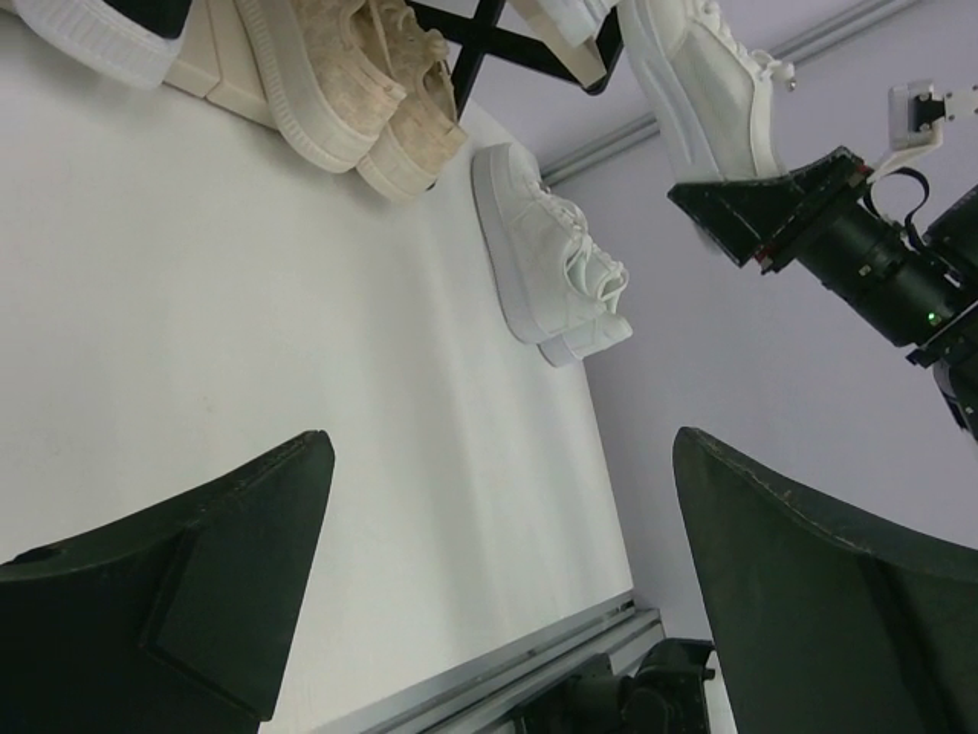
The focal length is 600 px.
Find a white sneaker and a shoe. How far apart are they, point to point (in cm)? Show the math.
White sneaker: pixel (538, 243), depth ≈ 72.0 cm
Shoe: pixel (127, 38), depth ≈ 30.4 cm
Difference across the image ≈ 24.2 cm
Depth difference = 72.0 - 30.4 = 41.6 cm
Total distance = sqrt(difference across the image^2 + depth difference^2) = sqrt(24.2^2 + 41.6^2) = 48.1 cm
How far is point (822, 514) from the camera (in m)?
0.089
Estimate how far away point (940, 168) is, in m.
0.744
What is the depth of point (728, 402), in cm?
85.5
